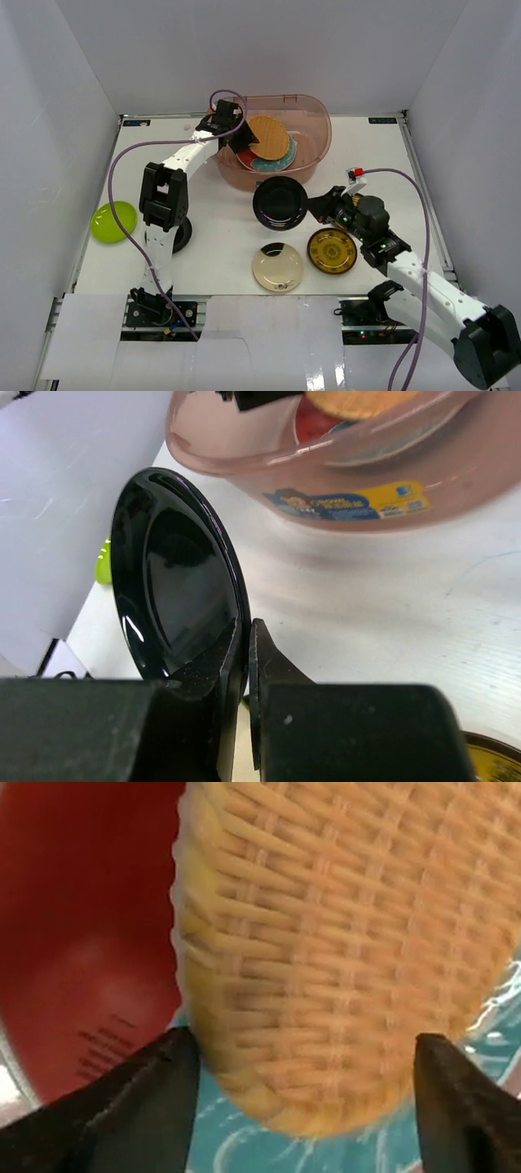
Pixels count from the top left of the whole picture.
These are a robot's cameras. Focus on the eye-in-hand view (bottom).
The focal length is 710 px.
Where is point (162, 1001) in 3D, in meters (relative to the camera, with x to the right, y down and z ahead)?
(-0.026, 0.006, 0.191)

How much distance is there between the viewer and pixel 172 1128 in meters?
0.13

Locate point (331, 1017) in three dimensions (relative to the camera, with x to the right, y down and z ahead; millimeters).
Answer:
(18, 10, 178)

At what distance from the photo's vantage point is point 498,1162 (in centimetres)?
7.6

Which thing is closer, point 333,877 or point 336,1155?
point 333,877

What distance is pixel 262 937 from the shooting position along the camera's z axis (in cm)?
15.4

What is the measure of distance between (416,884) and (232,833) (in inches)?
2.71

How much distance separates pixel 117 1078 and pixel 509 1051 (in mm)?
184

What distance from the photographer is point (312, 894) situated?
0.529 feet

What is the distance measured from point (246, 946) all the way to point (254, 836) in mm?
23

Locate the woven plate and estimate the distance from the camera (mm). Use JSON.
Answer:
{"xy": [380, 819], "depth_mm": 169}

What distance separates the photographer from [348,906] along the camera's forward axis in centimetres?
17.2

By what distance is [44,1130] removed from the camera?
9.4 cm

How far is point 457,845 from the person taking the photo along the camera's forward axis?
0.641ft

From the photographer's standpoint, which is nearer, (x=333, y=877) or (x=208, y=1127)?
(x=333, y=877)

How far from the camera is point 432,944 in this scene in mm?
202

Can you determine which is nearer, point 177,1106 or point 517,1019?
point 177,1106
